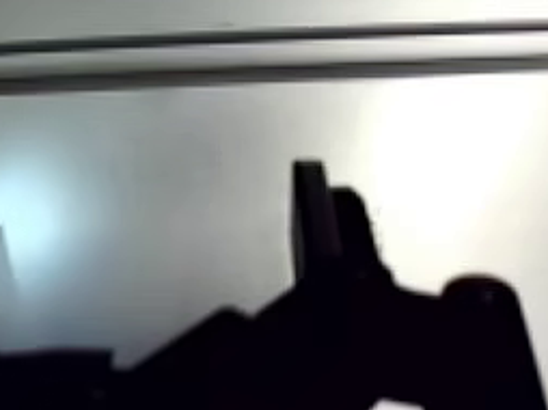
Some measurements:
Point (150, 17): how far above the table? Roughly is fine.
About 0 cm.
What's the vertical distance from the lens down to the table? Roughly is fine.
About 54 cm.
